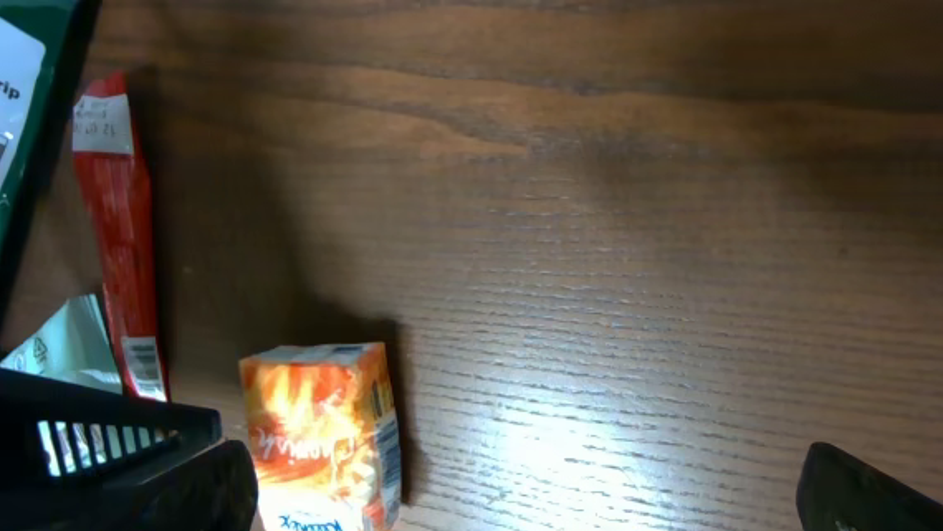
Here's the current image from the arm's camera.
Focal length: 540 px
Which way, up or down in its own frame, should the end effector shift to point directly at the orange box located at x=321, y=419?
Go down.

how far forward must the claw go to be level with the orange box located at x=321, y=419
8.5 cm in the pointing direction.

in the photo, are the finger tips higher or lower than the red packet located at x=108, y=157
The finger tips are lower in the photo.

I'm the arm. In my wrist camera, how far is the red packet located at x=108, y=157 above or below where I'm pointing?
Jog 3.0 cm up.

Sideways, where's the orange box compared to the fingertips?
7.3 cm left or so.

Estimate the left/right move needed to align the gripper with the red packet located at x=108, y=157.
Estimate: 17.9 cm left.

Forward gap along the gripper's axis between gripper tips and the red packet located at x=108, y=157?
Around 16.0 cm forward.

